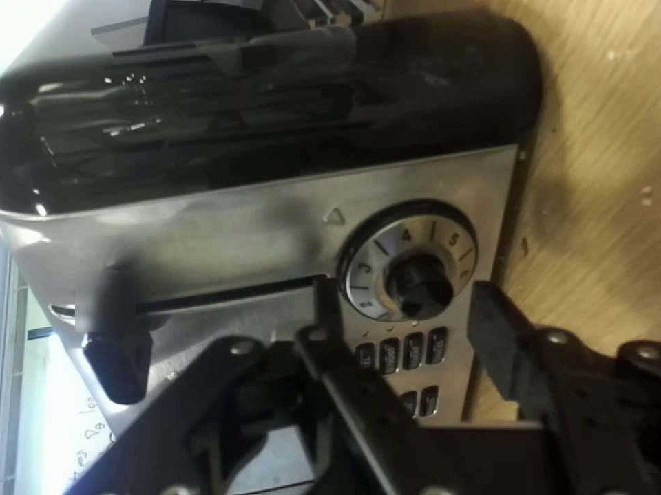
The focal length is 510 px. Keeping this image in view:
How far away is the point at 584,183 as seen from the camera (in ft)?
0.498

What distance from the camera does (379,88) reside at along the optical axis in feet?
0.472

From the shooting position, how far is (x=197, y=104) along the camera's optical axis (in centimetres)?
13.7

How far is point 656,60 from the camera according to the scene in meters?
0.121

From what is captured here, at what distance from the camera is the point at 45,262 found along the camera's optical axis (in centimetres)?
15.1

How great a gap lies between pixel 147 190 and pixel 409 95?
79mm

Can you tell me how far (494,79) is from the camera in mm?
150

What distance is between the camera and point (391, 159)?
149mm

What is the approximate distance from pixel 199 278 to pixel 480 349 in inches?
3.62

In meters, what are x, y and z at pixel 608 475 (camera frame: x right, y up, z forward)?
(0.040, -0.033, 0.074)

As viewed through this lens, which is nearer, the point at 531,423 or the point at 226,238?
the point at 531,423

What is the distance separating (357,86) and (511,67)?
1.87 inches

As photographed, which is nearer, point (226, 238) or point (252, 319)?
point (226, 238)

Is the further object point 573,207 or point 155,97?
point 573,207

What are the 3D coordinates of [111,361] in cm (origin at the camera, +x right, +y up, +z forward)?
(-6.3, -3.3, 14.3)

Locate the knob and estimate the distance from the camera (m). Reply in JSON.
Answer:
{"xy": [406, 293], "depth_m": 0.162}

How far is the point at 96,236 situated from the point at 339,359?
0.267ft

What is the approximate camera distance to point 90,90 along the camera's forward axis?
0.450 ft
